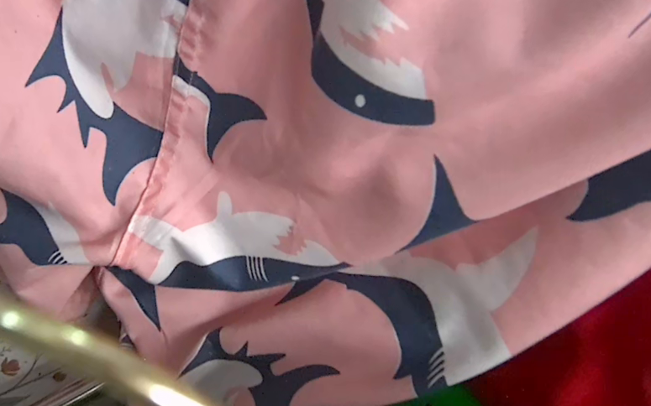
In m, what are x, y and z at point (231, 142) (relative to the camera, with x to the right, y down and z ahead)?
(-0.044, -0.026, 0.254)

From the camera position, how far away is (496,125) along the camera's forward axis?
8.00 inches

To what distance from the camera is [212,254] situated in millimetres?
273

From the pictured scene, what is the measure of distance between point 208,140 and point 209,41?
0.051 m

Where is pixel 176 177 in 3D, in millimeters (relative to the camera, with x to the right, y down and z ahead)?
(-73, -12, 268)

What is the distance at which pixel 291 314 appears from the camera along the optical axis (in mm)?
297

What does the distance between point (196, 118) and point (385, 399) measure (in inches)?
5.69

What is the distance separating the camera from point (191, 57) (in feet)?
0.764

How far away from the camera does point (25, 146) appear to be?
0.794 feet

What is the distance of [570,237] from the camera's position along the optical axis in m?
0.236

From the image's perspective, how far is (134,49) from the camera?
0.236m

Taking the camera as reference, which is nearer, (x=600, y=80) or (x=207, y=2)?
(x=600, y=80)

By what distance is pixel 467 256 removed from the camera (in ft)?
0.844

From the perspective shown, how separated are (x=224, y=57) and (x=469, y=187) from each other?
10.4 cm

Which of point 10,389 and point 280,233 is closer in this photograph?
point 280,233

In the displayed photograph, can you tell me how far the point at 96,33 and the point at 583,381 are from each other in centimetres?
27.7

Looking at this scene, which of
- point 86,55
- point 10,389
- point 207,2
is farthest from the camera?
point 10,389

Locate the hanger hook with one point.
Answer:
(76, 341)
